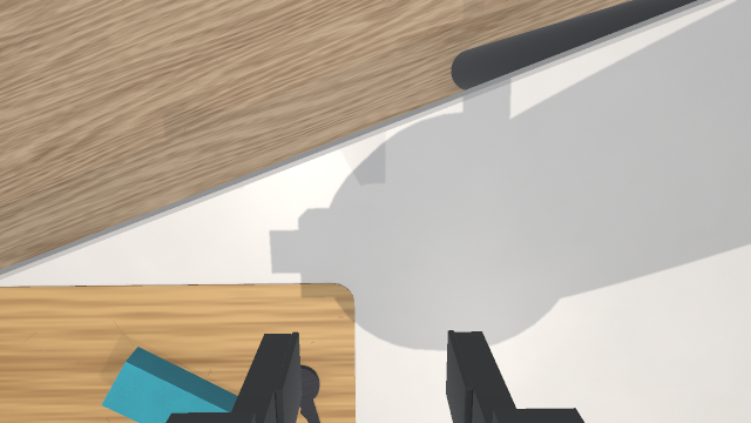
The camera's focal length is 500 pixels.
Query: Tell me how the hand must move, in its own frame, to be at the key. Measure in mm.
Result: 33 millimetres left, 66 millimetres down, 78 millimetres forward
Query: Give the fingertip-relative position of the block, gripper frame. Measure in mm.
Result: 101 millimetres left, 55 millimetres down, 66 millimetres forward
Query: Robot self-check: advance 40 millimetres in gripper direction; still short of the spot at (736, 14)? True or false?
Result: True
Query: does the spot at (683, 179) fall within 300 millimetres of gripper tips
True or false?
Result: True
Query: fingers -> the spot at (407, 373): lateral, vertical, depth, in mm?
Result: 18 millimetres right, 57 millimetres down, 84 millimetres forward
